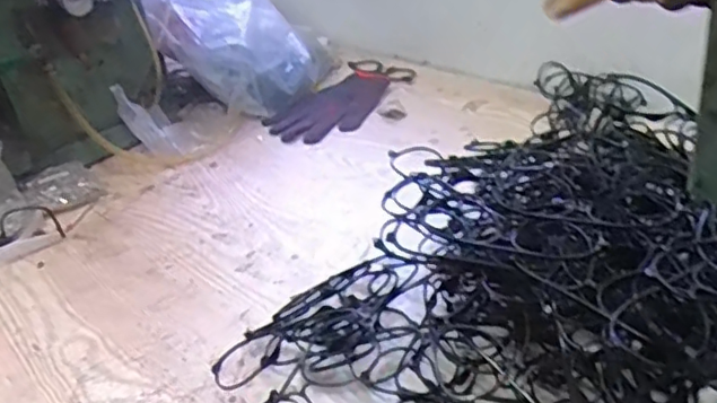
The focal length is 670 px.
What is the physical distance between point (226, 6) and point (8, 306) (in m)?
0.589

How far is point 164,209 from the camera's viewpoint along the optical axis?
91.3 cm

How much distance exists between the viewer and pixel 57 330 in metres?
0.720

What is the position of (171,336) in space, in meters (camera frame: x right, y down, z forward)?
(-0.194, 0.141, 0.698)

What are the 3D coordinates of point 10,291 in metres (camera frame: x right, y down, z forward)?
(-0.409, 0.106, 0.788)

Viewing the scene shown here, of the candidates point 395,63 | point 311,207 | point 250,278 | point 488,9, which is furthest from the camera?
point 488,9

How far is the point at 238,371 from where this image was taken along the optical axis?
0.648m

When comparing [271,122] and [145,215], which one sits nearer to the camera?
[145,215]

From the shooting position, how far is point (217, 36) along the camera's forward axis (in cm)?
107.8

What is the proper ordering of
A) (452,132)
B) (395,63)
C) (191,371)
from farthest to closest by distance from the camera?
1. (395,63)
2. (452,132)
3. (191,371)

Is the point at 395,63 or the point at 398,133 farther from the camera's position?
the point at 395,63

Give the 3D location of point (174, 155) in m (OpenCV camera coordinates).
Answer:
(-0.277, -0.070, 1.012)

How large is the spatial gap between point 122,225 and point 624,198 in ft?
2.054

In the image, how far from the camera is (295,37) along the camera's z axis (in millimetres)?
1174

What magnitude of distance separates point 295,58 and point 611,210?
2.332 feet

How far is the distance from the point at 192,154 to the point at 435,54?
2.726 feet

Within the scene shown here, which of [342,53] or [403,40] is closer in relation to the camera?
[342,53]

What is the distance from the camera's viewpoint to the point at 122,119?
102.6 cm

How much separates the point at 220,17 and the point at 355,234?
0.496 metres

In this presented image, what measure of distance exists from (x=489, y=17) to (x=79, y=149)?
1.006 meters

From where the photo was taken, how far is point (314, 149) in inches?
40.20

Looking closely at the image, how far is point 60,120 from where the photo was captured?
97.6cm

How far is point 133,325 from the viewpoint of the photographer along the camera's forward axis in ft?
2.343
